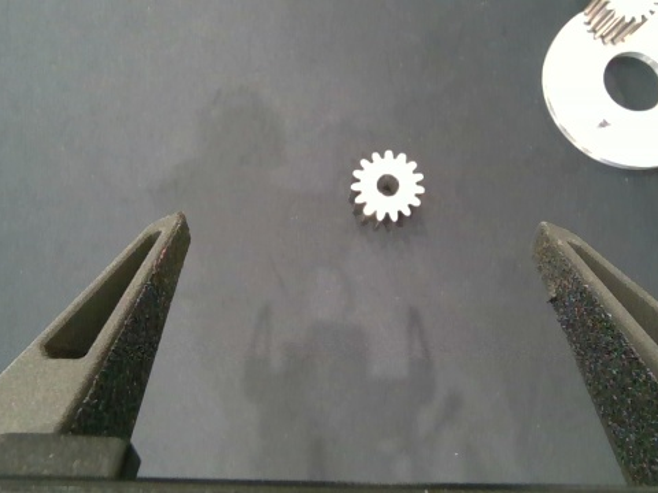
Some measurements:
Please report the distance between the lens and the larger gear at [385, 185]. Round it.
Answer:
about 33 cm
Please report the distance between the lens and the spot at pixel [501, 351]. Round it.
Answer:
about 32 cm
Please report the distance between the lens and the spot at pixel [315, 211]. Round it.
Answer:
about 33 cm
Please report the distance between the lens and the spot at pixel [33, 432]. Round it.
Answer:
about 6 cm
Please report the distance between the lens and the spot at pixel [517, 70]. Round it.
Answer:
about 36 cm
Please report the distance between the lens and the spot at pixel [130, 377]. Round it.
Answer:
about 9 cm
